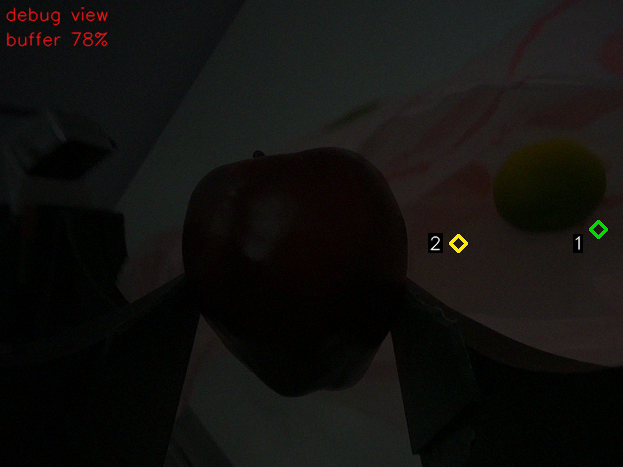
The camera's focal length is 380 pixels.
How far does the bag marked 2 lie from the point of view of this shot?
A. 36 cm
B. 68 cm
A. 36 cm
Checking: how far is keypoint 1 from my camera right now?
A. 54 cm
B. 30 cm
B. 30 cm
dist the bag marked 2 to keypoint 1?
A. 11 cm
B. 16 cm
A. 11 cm
